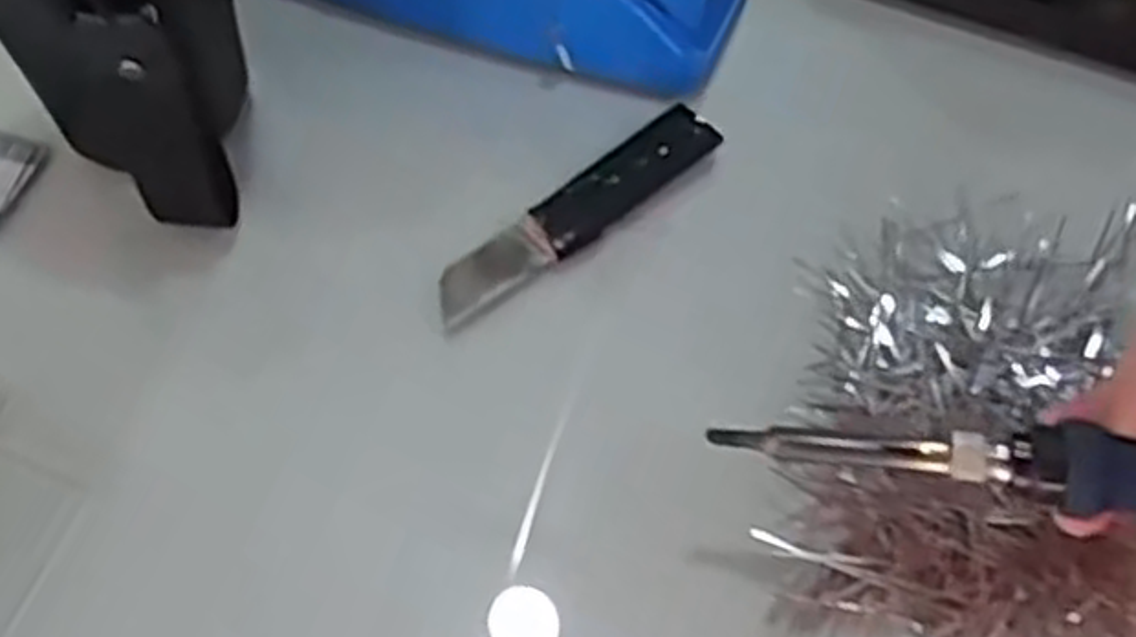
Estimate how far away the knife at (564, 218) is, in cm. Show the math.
Opposite edges: (440, 313), (709, 123)
Real span across the view ~ 10.7 cm
Span in pixels = sqrt((709 - 440)**2 + (313 - 123)**2) = 329 px
Focal length ~ 1230 px
Distance from the camera = focal length * real span / span in pixels = 1230 * 10.7 / 329 = 40.0 cm
